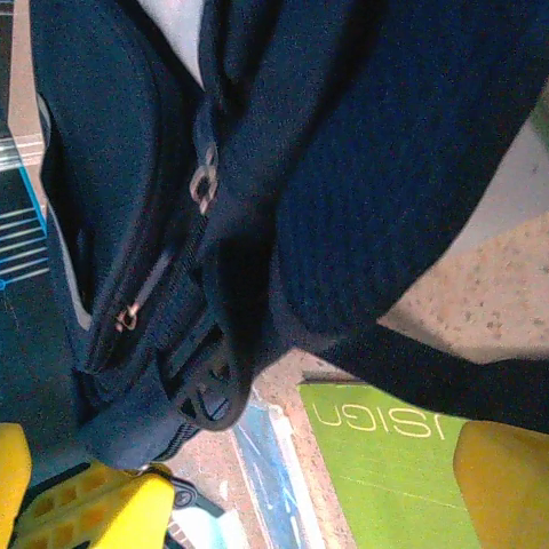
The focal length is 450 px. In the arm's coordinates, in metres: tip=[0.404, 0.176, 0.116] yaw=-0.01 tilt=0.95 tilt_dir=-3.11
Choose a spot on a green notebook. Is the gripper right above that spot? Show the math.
Green notebook: pixel (386, 448)
Where the gripper would land: (497, 293)
Gap right in the picture: about -0.026 m
Gap up in the picture: about -0.094 m
Picture right, in the arm's axes = (cos(yaw), sin(yaw)) = (cos(-0.01), sin(-0.01)) = (1.000, -0.010)
Picture up, in the arm's axes = (-sin(yaw), cos(yaw)) = (0.010, 1.000)
Move = gap right * picture right + gap up * picture up = -0.026 * (1.000, -0.010) + (-0.094) * (0.010, 1.000) = (-0.027, -0.094) m
New position = tip + move = (0.404, 0.176) + (-0.027, -0.094) = (0.377, 0.082) m
Length of the move = sqrt((-0.027)^2 + (-0.094)^2) = 0.098 m
Lined up (within 0.02 m)? 0.098 >= 0.02, so no
